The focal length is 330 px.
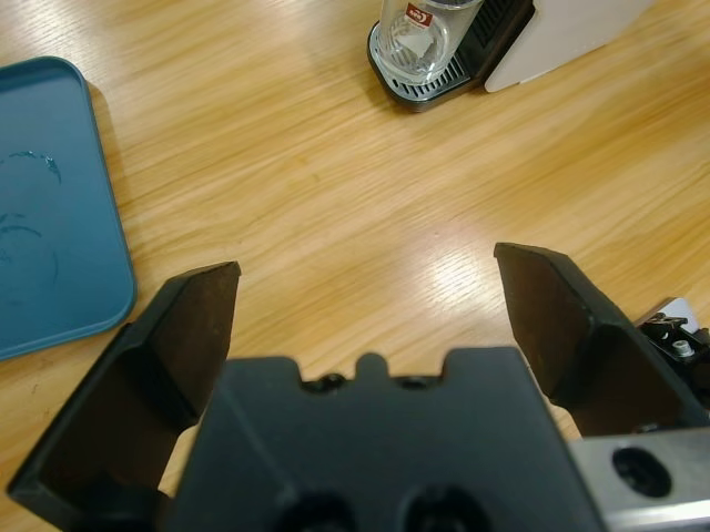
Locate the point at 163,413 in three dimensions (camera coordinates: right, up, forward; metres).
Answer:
(-0.050, -0.032, 0.082)

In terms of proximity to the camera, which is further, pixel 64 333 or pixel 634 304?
pixel 634 304

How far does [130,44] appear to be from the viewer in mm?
283

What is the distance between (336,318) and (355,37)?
266 mm

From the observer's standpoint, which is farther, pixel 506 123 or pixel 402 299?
pixel 506 123

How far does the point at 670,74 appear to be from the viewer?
0.359 metres

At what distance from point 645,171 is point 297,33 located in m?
0.380

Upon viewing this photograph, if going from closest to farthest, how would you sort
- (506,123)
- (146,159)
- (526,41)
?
(526,41) < (146,159) < (506,123)

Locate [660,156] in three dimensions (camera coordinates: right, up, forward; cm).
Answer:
(32.3, 14.1, 34.9)

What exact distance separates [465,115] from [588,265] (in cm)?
19.3

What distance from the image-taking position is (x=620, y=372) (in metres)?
0.072

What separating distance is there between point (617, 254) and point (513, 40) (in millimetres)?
228

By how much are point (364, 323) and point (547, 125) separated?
0.894 ft

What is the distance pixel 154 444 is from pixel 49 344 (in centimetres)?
26.2

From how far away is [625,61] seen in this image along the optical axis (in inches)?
13.82

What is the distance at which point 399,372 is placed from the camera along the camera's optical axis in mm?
297

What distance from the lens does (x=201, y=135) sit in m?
0.287

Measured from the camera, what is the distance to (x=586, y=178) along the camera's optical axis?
0.335 metres

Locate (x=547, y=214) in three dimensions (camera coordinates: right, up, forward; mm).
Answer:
(184, 72, 327)

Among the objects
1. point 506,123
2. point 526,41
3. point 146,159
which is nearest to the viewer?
point 526,41

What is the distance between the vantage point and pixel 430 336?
304mm

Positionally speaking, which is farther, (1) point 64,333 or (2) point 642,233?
(2) point 642,233

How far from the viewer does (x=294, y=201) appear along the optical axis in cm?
29.4
